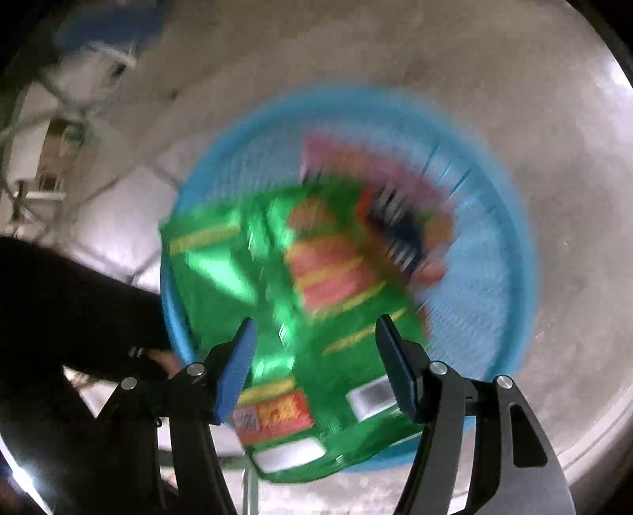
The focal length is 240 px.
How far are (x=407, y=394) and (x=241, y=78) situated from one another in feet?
1.296

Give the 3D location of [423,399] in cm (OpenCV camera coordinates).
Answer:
(3.5, 4.4, 6.3)

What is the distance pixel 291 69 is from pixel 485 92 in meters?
0.235

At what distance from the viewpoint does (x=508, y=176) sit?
0.549 feet

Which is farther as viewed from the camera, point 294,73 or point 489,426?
point 294,73

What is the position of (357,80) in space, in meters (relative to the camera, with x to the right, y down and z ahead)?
(0.047, -0.201, 0.213)

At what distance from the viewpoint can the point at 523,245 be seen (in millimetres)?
136

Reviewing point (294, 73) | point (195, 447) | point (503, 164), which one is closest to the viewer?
point (195, 447)

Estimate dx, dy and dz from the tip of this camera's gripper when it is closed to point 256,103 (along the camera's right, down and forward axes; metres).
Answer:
(-0.078, -0.240, 0.132)

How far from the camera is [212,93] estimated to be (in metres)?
0.290

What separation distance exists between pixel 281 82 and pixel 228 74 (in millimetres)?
119

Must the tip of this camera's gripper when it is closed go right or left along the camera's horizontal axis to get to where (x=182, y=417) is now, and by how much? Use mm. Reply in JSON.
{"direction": "left", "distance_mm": 36}

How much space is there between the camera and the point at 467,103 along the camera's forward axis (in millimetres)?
173

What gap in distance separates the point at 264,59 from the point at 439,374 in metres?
0.395

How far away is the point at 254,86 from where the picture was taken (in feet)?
0.856

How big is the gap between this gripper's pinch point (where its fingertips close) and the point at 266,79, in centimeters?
31.3

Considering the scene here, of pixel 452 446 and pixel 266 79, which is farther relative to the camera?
pixel 266 79

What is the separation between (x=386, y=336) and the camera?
0.332 ft

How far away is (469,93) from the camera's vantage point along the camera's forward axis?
0.171 m

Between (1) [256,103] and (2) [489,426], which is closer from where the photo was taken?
(2) [489,426]

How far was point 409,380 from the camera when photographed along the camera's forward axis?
7.1 centimetres

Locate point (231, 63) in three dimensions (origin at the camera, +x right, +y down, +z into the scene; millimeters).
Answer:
(-135, -316, 277)

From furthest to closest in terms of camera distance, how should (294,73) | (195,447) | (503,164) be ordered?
(294,73)
(503,164)
(195,447)

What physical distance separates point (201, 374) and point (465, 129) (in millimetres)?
271

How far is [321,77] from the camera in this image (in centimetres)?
22.8

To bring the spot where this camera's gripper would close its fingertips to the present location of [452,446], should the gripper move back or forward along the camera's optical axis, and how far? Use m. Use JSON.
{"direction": "back", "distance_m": 0.090}

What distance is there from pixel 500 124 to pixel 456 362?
23.4 cm
